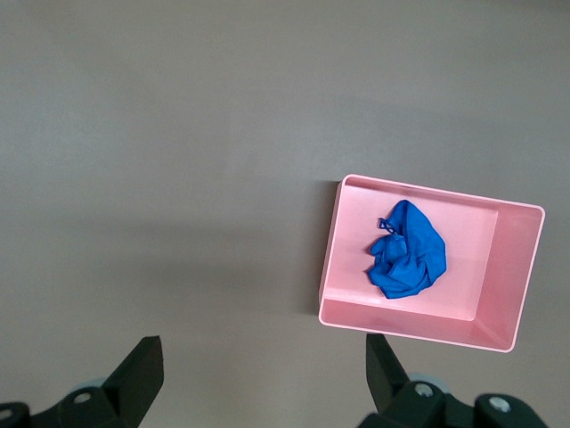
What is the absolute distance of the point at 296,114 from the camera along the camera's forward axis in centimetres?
62.0

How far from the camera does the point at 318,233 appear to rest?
25.25 inches

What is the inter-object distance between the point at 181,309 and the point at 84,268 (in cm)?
19.9

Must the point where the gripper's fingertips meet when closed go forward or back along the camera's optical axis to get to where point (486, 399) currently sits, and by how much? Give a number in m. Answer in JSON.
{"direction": "back", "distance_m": 0.066}

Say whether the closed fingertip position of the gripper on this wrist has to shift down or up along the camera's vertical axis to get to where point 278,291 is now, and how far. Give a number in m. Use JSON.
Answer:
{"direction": "down", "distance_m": 0.083}

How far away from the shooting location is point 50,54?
609 mm

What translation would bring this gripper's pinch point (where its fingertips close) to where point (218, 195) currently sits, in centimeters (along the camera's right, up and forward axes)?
(-11.5, 9.6, 47.0)

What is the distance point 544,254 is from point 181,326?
0.704 m

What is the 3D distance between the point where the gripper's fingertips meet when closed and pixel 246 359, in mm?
551

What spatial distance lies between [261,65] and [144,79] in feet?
0.691

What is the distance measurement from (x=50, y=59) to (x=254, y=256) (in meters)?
0.508

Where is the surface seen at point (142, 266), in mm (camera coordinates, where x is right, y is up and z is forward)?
(-273, -95, 646)

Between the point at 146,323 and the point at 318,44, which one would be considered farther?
the point at 146,323

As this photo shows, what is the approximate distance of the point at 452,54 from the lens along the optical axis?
0.610 meters

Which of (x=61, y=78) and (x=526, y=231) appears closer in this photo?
(x=526, y=231)

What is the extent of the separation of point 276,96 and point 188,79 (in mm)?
160

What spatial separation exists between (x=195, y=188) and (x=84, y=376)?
1.419 ft

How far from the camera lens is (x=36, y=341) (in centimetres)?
66.1

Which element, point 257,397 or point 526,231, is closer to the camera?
point 526,231

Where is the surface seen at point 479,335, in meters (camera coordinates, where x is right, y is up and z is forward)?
(0.340, -0.212, 0.603)

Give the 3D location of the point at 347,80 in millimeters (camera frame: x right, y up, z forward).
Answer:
(108, 241, 614)

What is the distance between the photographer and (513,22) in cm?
60.4

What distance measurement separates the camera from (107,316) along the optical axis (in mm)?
656

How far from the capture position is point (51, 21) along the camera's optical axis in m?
0.604

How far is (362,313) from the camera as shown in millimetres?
616
